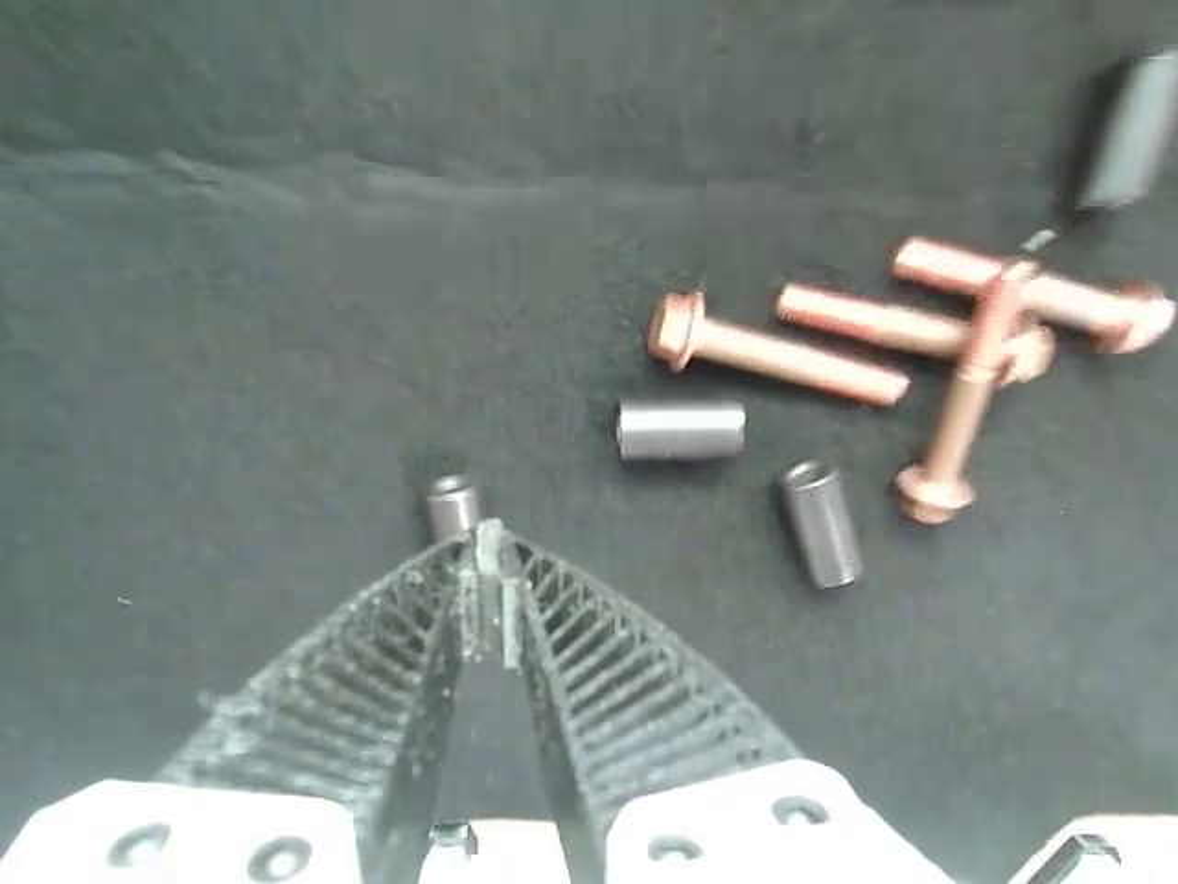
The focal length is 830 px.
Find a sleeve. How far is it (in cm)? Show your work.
Position in the image: (451, 507)
Edges: (425, 510), (478, 504)
Size in pixels = √((478 - 425)² + (510 - 504)²) = 53 px
True size ≈ 1.5 cm
Depth = focal length × true size / size in pixels = 830 × 1.5 / 53 = 23.5 cm
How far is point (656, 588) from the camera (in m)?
0.246
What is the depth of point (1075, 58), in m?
0.212
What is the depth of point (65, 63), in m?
0.209
